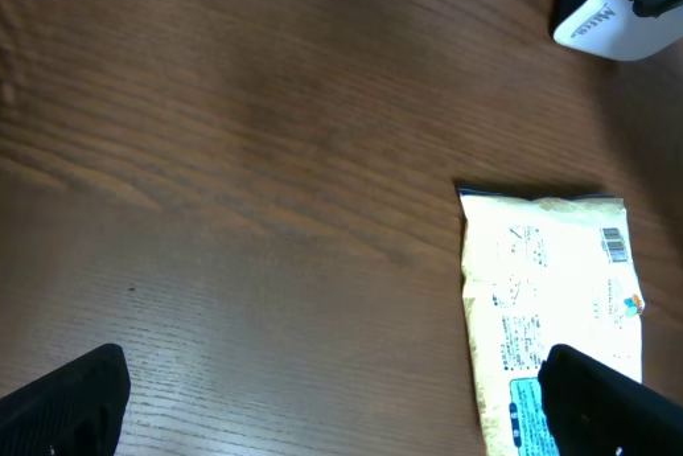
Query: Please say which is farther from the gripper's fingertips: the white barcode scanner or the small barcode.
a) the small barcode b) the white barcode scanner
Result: b) the white barcode scanner
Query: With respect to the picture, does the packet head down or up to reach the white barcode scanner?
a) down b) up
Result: b) up
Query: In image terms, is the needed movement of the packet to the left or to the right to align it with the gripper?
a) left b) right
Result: a) left
